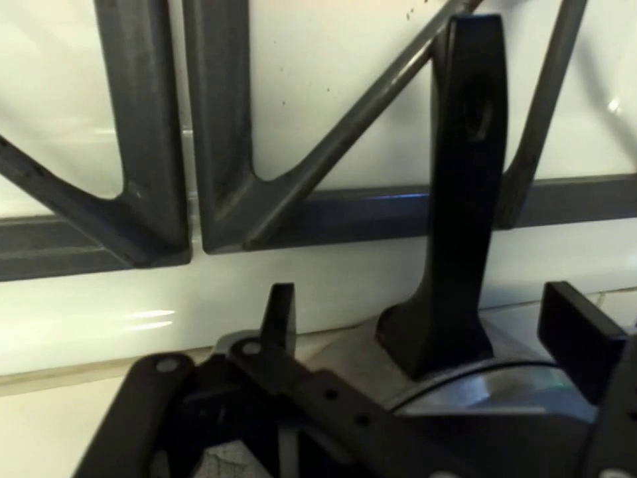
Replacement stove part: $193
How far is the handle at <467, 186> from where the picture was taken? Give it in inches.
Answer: 5.2
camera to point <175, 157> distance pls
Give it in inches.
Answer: 6.2
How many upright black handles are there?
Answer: Just one.
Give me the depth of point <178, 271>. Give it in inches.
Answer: 7.2
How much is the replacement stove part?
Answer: $193
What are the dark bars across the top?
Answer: They are stove burner grates over a white cooktop.
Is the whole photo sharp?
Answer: No, it looks somewhat soft, especially the gripper parts close to the camera.
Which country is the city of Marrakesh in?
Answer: Marrakesh is in Morocco.
